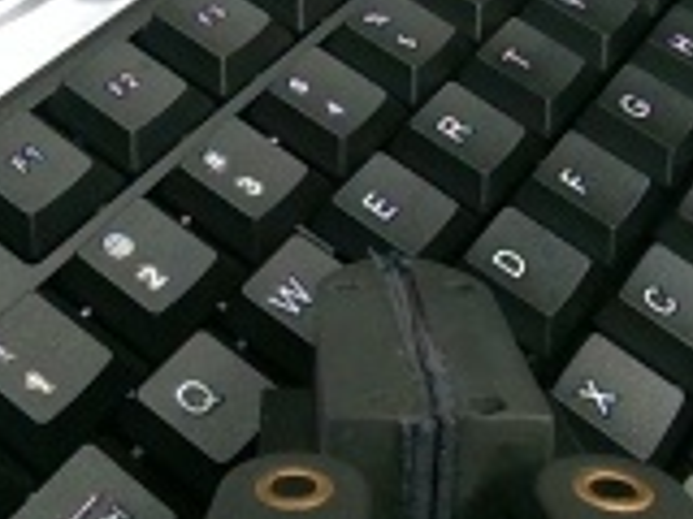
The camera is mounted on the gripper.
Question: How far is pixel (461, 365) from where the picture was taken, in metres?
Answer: Approximately 0.082 metres

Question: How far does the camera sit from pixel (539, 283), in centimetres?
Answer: Approximately 12.7 centimetres

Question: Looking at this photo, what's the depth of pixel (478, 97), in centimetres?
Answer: Approximately 15.1 centimetres

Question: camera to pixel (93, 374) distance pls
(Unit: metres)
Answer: Approximately 0.110 metres

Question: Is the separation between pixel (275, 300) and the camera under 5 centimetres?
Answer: No

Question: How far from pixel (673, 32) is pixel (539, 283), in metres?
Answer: Approximately 0.059 metres

